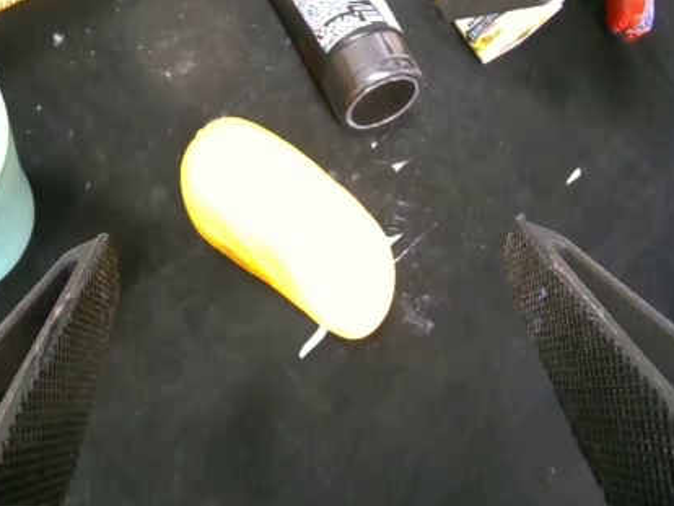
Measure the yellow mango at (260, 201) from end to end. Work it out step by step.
Physical size ≈ 11.5 cm
Opposite edges: (187, 148), (391, 297)
Size in pixels = √((391 − 187)² + (297 − 148)²) = 253 px
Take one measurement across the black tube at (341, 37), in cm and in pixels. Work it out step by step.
Physical size ≈ 5.1 cm
Opposite edges: (302, 59), (389, 11)
Size in pixels = √((389 − 302)² + (59 − 11)²) = 99 px
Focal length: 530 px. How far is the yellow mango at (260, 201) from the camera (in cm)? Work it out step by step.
Depth = focal length × physical size ÷ size in pixels = 530 × 11.5 ÷ 253 = 24.1 cm
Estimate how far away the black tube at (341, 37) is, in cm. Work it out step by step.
Depth = focal length × physical size ÷ size in pixels = 530 × 5.1 ÷ 99 = 27.3 cm
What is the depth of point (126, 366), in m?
0.24
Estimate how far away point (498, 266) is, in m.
0.30
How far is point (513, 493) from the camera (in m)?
0.27
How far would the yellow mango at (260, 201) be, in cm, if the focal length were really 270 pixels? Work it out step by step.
Depth = focal length × physical size ÷ size in pixels = 270 × 11.5 ÷ 253 = 12.3 cm
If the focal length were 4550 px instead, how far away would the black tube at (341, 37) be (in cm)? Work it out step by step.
Depth = focal length × physical size ÷ size in pixels = 4550 × 5.1 ÷ 99 = 234.4 cm
